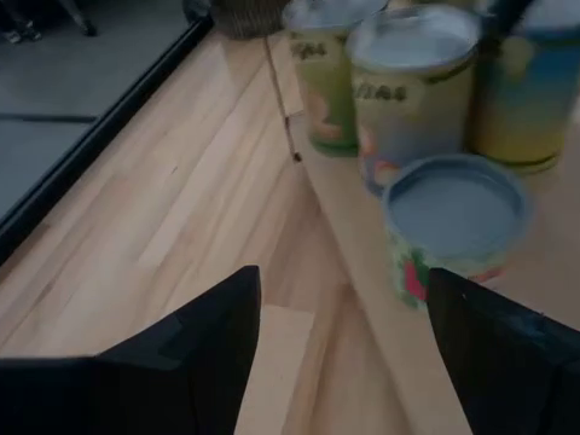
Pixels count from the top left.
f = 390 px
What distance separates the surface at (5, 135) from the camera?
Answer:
240.5 cm
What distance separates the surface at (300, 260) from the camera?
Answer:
29.9 cm
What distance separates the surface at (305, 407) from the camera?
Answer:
22.8 cm
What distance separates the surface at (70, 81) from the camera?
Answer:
273.8 cm
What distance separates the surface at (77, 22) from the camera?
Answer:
327.7 cm
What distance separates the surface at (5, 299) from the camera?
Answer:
33.4 cm
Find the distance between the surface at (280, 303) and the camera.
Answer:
27.8 cm
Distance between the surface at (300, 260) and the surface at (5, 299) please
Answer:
24.7 cm
